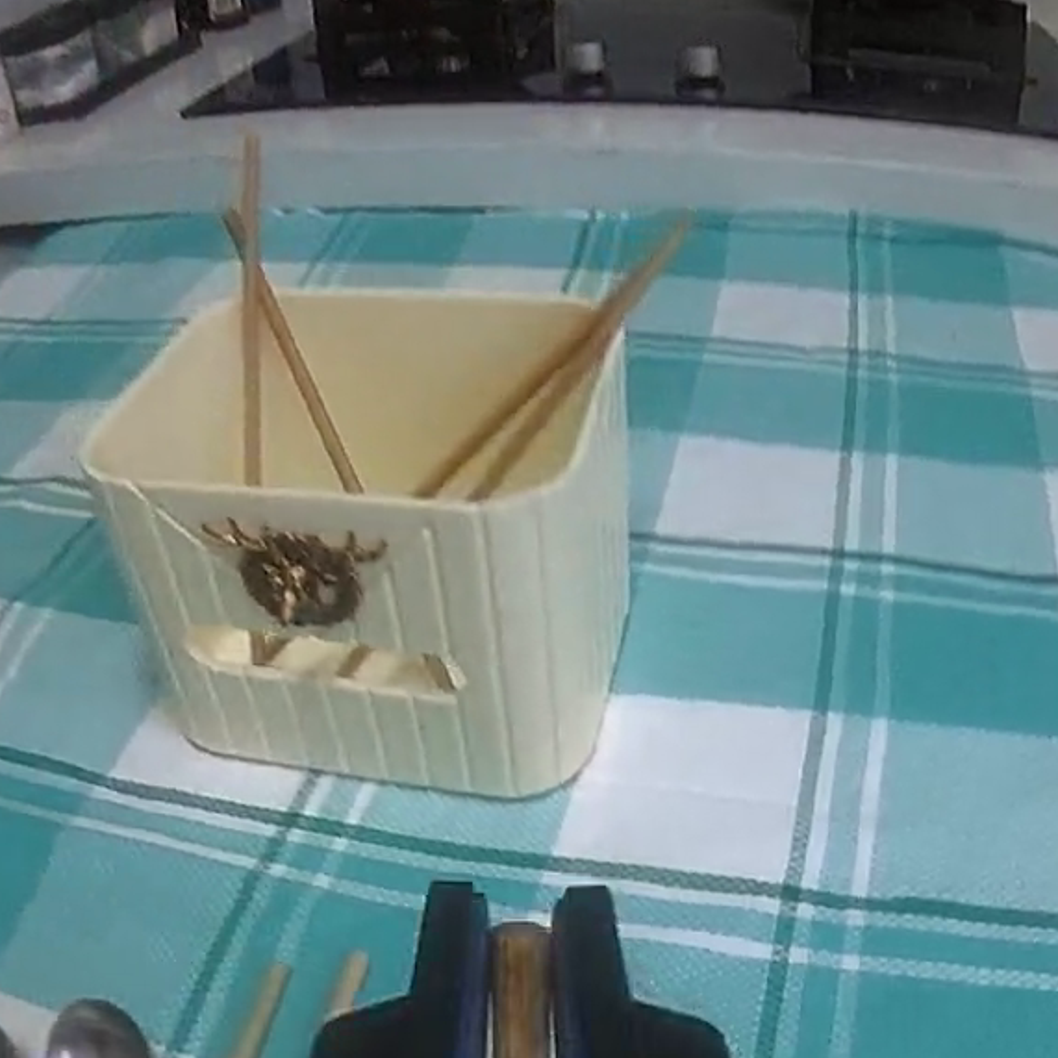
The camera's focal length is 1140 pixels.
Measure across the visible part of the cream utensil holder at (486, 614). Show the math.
Real span: about 17.9 cm
Edges: (355, 291), (355, 775)
Apparent span = 775 - 291 = 484 px
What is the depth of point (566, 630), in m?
0.350
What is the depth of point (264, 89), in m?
0.874
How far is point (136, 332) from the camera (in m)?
0.683
